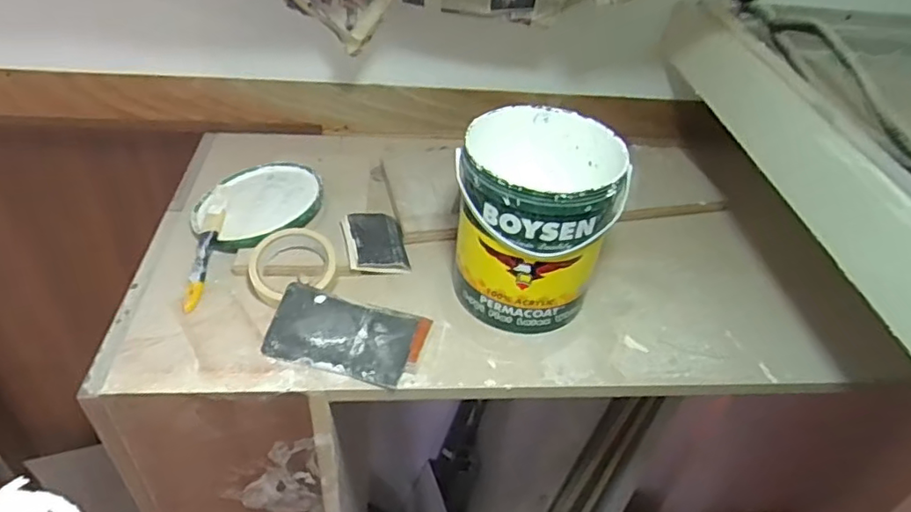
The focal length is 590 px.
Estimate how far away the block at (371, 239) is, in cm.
76.5
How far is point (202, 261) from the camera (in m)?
0.700
